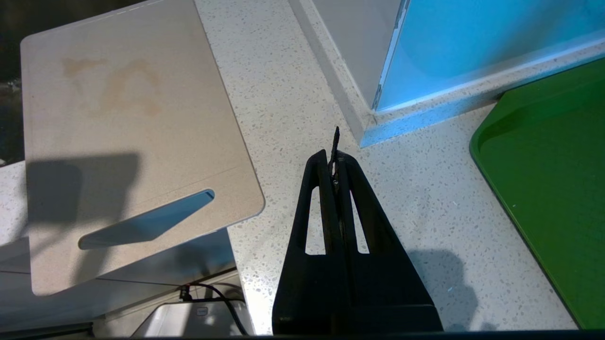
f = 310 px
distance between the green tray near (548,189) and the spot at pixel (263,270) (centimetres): 32
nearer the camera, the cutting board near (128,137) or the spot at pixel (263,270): spot at pixel (263,270)
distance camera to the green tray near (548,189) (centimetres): 33
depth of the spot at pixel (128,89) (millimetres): 395
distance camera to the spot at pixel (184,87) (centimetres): 40
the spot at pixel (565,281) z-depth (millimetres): 293
